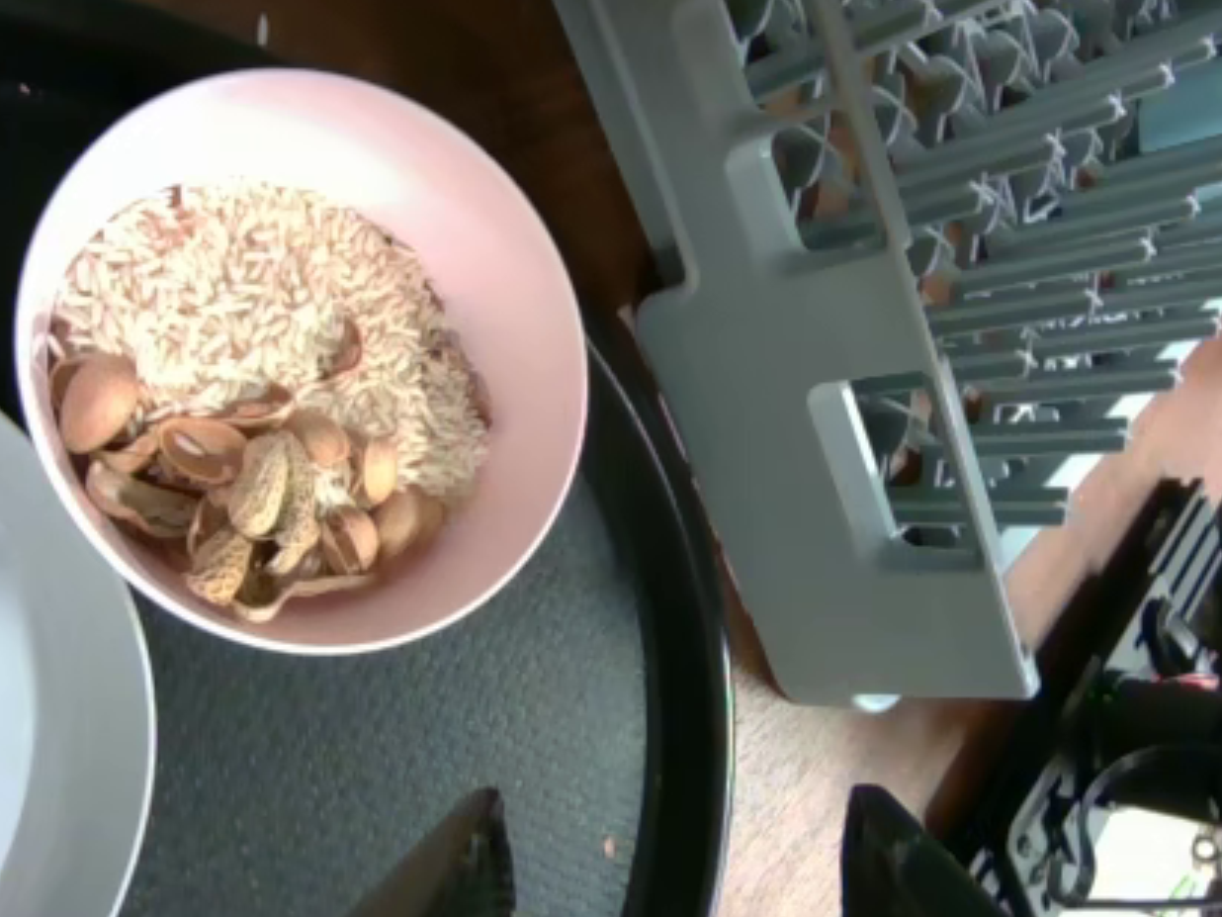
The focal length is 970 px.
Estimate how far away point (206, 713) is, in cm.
22.8
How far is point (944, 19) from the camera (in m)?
0.39
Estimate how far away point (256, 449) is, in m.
0.20
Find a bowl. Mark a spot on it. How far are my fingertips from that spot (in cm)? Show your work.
Where the fingertips would meet: pixel (673, 838), depth ≈ 9.5 cm
Bowl: pixel (277, 126), depth ≈ 20.7 cm
Ahead = object depth - fingertip depth = 20.7 - 9.5 = 11.2 cm
Right of the fingertips ≈ -8.7 cm
Down from the fingertips ≈ -11.4 cm
Total distance = sqrt(ahead^2 + right^2 + down^2) = sqrt(11.2^2 + (-8.7)^2 + (-11.4)^2) = 18.2 cm
